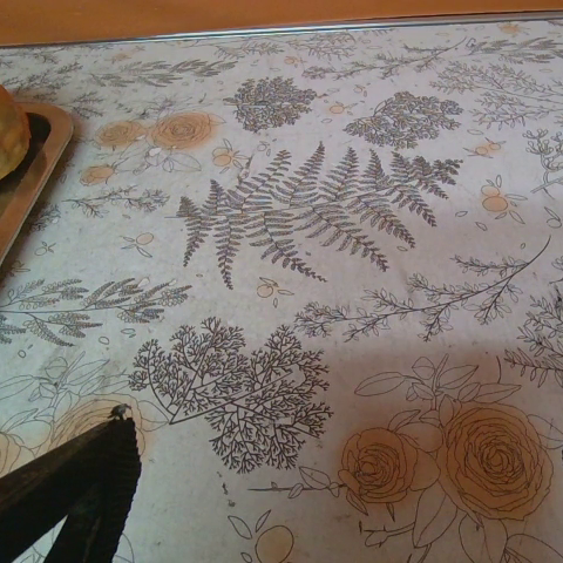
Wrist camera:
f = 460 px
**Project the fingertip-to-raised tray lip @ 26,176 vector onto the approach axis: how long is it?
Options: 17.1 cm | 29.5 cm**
17.1 cm

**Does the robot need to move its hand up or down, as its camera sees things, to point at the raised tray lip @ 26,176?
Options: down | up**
up

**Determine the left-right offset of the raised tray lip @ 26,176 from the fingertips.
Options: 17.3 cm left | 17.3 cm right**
17.3 cm left

